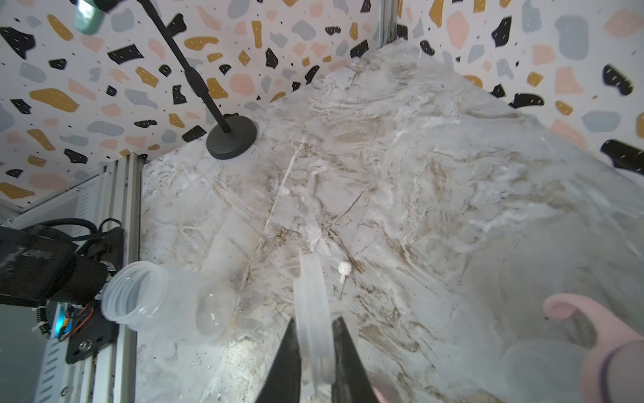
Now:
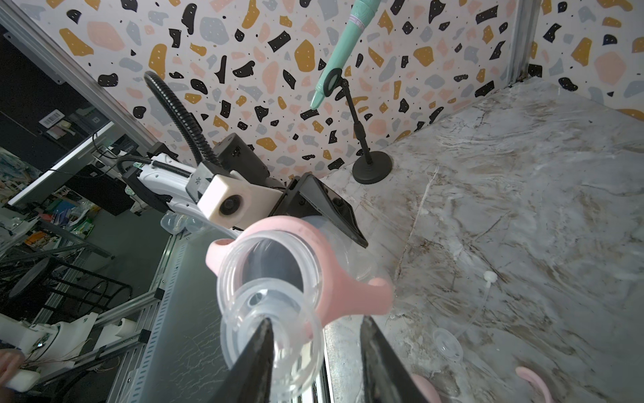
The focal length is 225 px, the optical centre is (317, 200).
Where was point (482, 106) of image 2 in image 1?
[354, 66]
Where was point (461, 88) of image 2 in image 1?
[335, 44]
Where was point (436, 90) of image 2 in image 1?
[307, 43]
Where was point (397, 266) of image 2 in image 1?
[246, 268]
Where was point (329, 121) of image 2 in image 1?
[165, 70]
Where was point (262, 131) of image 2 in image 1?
[37, 77]
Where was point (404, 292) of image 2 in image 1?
[250, 304]
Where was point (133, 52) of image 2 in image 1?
out of view
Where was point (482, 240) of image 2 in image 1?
[341, 222]
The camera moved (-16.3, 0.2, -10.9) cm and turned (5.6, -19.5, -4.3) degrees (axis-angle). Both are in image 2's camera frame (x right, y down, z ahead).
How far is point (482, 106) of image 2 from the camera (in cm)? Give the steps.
Same point in image 1: (354, 66)
Lens distortion: small, but non-square pixels can throw off triangulation
Estimated depth ≈ 63.3 cm
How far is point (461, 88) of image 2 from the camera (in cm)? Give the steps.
Same point in image 1: (335, 44)
Lens distortion: small, but non-square pixels can throw off triangulation
Estimated depth ≈ 68.6 cm
